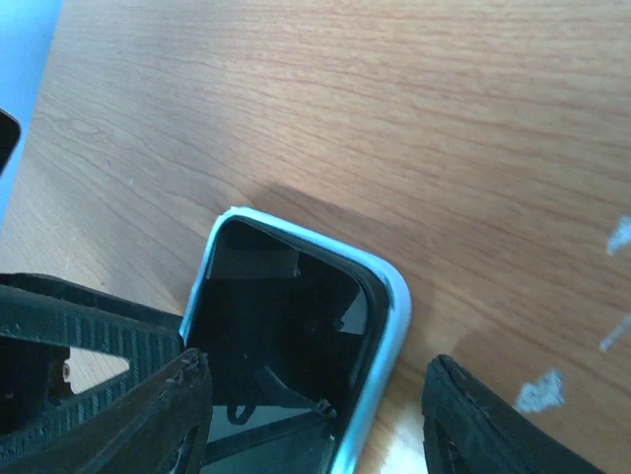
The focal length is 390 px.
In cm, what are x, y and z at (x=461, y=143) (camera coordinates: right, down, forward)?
(3.8, -2.4, 10.0)

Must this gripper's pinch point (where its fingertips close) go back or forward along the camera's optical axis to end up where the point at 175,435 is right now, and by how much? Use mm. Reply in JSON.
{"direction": "back", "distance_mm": 22}

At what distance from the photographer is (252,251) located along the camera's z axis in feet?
0.40

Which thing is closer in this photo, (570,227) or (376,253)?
(570,227)

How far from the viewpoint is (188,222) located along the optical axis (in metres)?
0.17

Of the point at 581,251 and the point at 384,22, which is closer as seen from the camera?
the point at 581,251

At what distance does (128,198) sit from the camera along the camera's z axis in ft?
0.68

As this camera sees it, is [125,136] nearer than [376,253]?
No

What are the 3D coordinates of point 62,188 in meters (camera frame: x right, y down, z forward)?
(-0.179, -0.033, 0.271)

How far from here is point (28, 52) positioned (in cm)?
37.8

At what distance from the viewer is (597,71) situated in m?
0.08

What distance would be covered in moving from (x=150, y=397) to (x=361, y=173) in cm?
8.2

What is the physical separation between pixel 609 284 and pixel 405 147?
2.32 inches

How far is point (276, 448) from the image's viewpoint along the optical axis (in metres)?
0.10

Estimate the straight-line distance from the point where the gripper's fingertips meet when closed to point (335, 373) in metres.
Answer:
0.008

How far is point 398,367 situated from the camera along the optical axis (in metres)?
0.10

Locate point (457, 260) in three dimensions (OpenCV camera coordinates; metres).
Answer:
(0.036, 0.006, 0.098)

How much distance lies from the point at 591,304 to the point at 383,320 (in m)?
0.04

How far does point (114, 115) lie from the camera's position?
0.763ft

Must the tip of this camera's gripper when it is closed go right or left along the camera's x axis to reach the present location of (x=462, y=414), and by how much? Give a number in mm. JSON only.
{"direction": "right", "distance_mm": 26}

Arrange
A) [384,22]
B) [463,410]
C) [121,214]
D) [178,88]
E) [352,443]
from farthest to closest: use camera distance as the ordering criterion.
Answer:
[121,214] → [178,88] → [384,22] → [352,443] → [463,410]

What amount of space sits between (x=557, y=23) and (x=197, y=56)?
0.495 feet

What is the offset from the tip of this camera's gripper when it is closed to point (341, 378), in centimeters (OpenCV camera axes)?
(0.5, 0.5, 0.4)

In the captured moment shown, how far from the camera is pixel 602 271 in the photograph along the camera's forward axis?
7.9cm

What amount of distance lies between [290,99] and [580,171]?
95 mm

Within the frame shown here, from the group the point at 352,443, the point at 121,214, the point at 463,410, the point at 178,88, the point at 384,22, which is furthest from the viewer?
the point at 121,214

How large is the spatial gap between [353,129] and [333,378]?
0.244 ft
